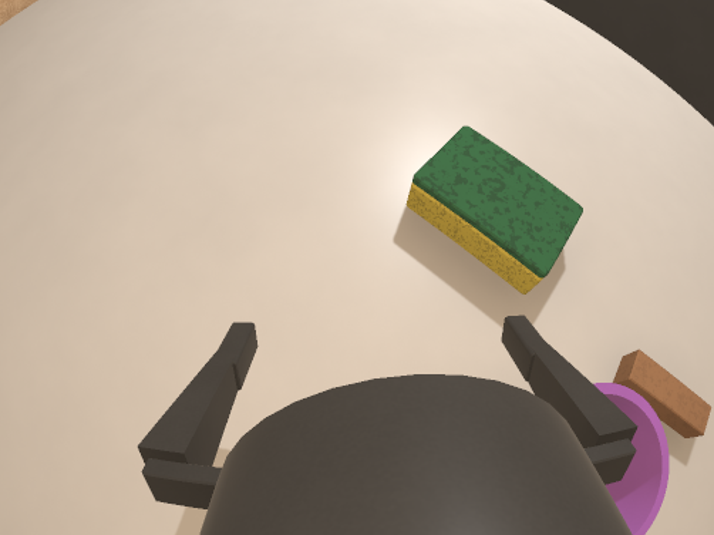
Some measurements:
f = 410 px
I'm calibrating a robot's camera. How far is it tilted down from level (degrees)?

65 degrees

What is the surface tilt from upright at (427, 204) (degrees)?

1 degree

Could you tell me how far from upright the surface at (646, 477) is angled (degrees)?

1 degree

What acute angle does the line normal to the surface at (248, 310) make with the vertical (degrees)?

0 degrees

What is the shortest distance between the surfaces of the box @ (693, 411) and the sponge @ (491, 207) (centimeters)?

8 centimetres

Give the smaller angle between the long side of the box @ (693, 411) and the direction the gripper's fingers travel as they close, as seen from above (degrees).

37 degrees

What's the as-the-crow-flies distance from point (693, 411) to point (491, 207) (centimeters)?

18 centimetres

